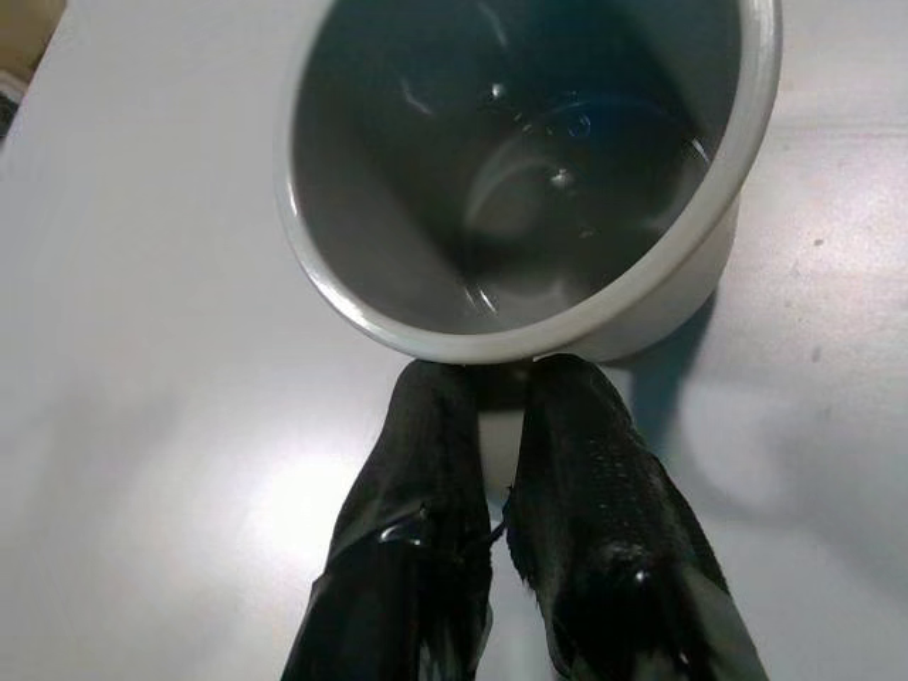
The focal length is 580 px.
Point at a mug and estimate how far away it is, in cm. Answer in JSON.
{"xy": [508, 176], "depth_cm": 15.4}
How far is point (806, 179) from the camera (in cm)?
14.2
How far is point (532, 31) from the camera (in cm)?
12.4
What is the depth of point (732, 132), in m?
0.073
